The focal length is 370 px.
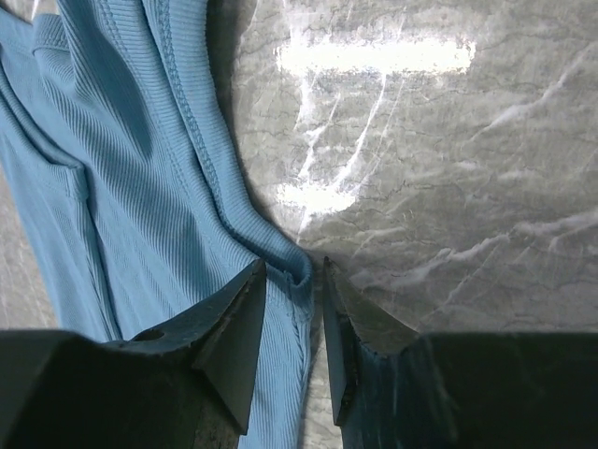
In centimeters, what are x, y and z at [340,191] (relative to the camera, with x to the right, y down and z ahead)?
(1.3, -1.2, 13.7)

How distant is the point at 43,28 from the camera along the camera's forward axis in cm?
18.3

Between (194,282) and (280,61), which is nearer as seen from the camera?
(280,61)

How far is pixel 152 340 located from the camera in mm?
70

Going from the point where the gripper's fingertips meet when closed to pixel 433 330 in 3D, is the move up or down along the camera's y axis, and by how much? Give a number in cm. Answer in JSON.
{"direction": "down", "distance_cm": 2.1}

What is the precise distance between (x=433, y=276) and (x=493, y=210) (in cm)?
3.1

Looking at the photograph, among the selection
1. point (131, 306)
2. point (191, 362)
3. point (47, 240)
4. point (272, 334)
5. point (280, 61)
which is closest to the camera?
point (191, 362)

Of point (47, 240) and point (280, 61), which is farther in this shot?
point (47, 240)

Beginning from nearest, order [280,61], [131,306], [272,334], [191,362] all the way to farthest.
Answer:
[191,362] → [280,61] → [272,334] → [131,306]

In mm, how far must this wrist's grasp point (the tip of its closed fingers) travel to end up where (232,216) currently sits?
37

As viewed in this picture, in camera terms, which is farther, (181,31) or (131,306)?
(131,306)

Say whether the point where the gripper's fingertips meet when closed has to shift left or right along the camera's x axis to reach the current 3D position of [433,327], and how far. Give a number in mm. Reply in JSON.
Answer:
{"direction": "right", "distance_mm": 52}

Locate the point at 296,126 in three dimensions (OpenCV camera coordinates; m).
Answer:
(-0.004, -0.036, 0.138)

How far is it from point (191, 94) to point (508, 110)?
116 mm

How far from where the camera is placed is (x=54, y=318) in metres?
0.35

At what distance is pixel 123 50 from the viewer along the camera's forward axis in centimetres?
16.1

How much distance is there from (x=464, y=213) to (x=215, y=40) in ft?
0.38

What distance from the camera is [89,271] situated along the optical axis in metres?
0.24

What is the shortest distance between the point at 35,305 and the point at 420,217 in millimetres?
403

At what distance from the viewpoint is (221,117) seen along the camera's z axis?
0.508 feet

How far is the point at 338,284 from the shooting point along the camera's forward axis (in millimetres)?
113

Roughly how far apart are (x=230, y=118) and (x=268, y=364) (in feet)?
0.39

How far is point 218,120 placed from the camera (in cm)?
15.4

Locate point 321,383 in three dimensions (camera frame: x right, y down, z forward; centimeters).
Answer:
(0.8, 7.7, 17.6)

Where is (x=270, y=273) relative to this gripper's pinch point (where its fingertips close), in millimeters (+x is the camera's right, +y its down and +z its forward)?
(-10, 4, 11)

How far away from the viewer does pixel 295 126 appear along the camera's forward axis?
13.9 cm

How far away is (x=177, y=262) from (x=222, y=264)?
0.083 ft
